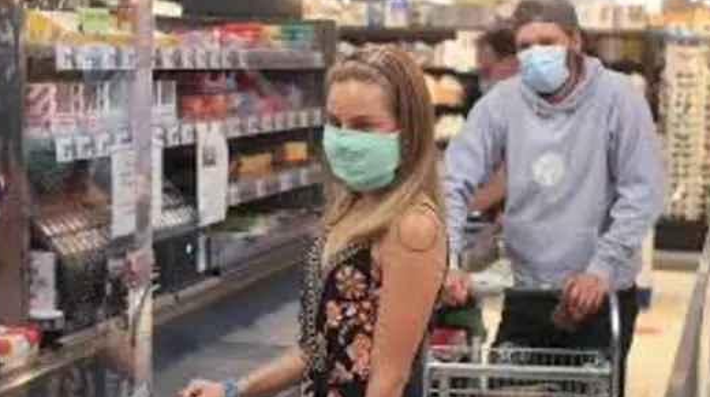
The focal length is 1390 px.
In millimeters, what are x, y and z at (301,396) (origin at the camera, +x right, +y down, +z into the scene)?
(-107, 392, 2742)

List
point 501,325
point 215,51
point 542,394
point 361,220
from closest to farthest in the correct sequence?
1. point 361,220
2. point 542,394
3. point 501,325
4. point 215,51

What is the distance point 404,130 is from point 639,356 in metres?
5.23

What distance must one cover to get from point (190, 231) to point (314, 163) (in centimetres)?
161

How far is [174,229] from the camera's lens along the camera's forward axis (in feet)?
14.7

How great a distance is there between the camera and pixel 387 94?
251cm

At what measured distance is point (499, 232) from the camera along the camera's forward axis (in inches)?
230

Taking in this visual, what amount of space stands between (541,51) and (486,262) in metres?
2.59

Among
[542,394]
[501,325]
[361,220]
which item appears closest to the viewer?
[361,220]

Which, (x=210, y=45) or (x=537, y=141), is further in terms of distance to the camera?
(x=210, y=45)

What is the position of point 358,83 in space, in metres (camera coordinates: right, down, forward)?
(0.01, -0.21, 2.50)

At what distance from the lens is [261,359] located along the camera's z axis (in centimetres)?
400

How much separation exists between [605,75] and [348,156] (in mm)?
1313

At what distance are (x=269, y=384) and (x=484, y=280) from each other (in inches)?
36.3

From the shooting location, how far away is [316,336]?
2.60m

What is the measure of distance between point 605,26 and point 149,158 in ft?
30.4

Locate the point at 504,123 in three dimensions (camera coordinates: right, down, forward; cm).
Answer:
(39, -20, 365)

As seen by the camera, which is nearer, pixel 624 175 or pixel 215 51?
pixel 624 175

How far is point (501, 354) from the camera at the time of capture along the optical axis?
352 cm

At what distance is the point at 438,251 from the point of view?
8.15 ft

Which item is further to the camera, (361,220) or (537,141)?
(537,141)

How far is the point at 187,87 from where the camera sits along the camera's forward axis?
16.0 ft

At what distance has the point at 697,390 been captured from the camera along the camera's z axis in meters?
3.80
